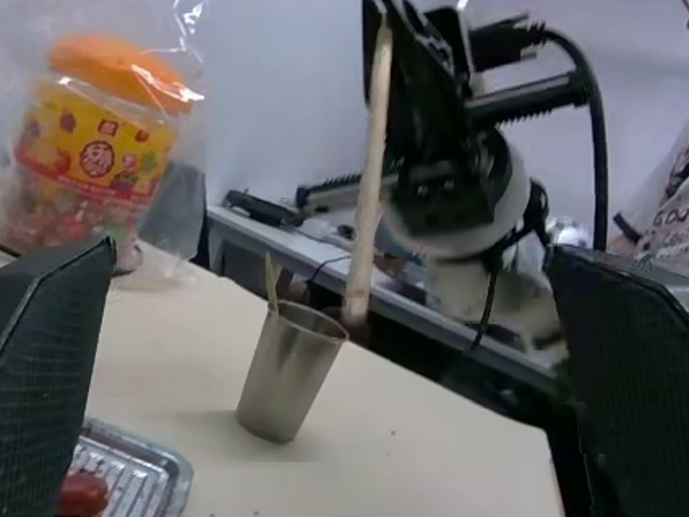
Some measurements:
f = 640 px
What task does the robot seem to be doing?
Putting wooden sticks into a cup
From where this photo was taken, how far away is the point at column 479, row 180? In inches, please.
~10.8 inches
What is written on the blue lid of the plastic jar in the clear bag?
The jar's lid is orange, not blue, and no writing can be made out on it.
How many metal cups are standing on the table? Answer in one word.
One
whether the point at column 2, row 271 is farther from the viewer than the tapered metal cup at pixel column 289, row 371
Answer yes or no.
no
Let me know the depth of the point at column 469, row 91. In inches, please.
~10.4 inches
